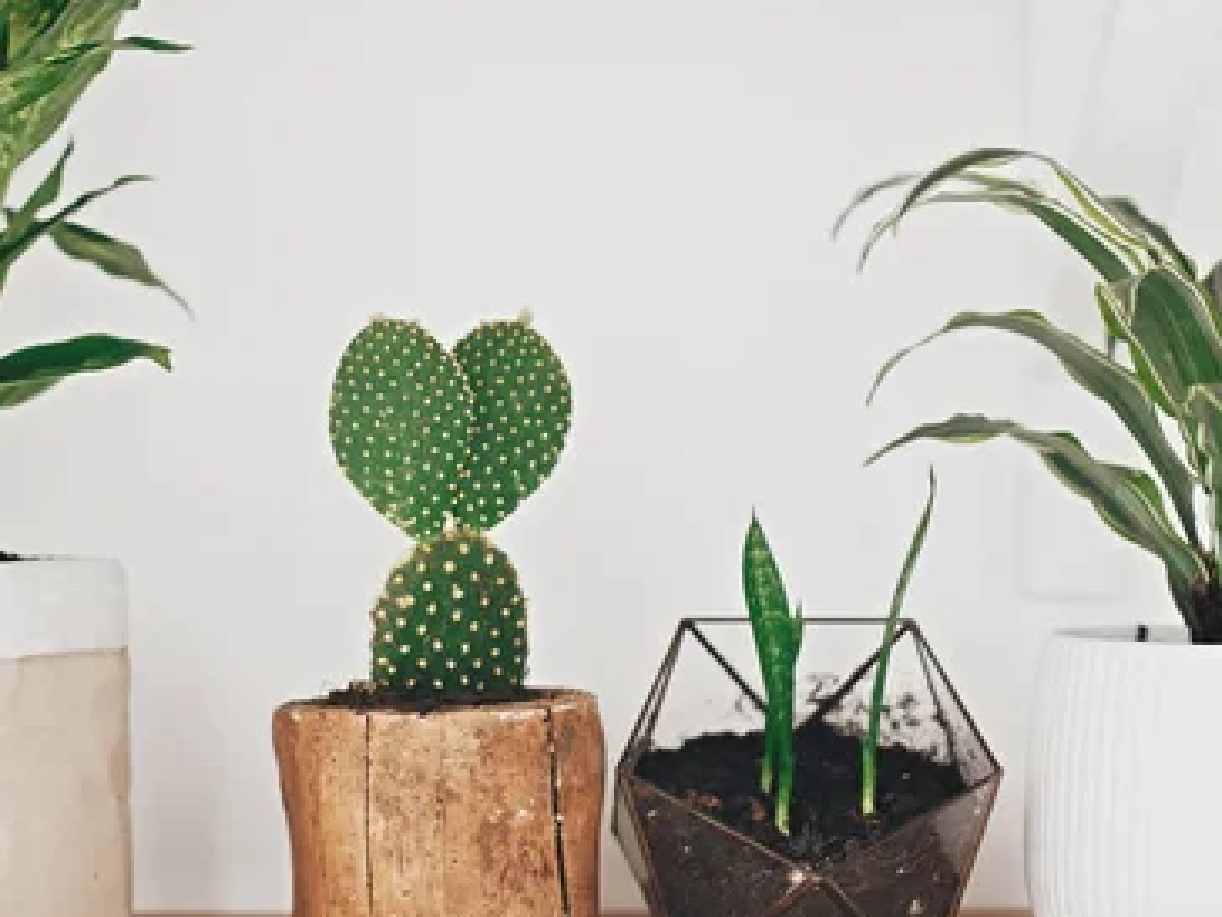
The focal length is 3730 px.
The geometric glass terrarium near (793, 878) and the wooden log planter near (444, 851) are 0.1 metres apart.
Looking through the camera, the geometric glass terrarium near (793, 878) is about 1.1 metres away.
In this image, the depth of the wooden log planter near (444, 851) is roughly 1.1 metres.
